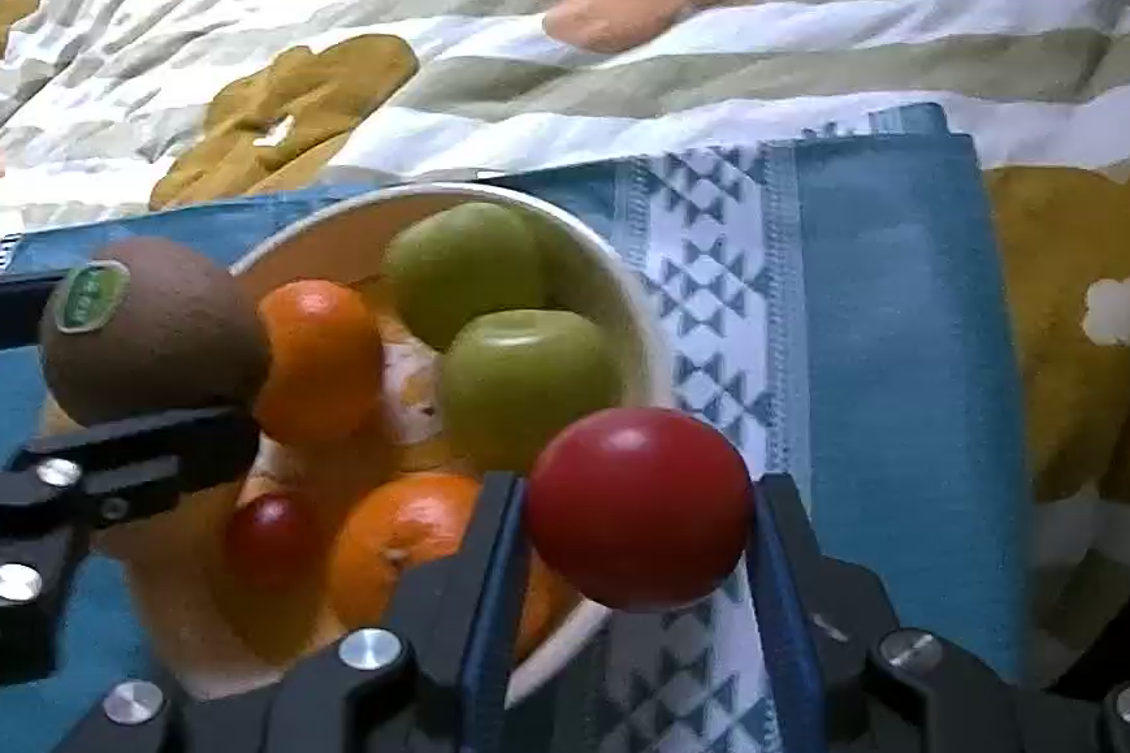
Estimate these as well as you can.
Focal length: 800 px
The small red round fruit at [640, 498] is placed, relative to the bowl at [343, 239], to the right in this shot.
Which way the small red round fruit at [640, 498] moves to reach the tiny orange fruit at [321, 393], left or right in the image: left.
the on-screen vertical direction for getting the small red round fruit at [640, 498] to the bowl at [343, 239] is up
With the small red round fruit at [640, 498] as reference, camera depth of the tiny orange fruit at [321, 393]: farther.
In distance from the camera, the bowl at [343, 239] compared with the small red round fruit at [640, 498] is farther.
